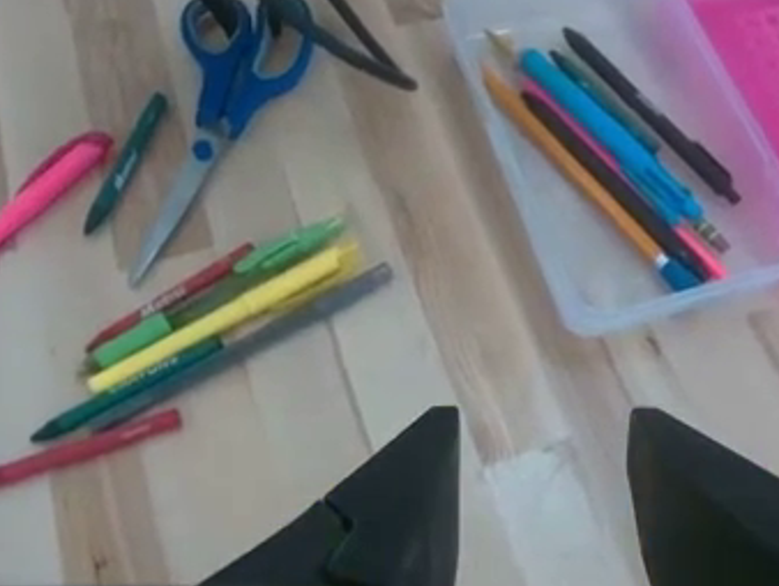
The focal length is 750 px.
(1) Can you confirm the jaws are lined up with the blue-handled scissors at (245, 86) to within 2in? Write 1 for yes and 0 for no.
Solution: 0
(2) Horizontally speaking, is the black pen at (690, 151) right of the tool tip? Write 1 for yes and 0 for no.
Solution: 1
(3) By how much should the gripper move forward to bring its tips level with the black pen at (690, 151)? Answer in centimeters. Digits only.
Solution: 30.9
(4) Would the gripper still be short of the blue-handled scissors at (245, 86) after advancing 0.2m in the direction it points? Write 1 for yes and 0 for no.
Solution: 1
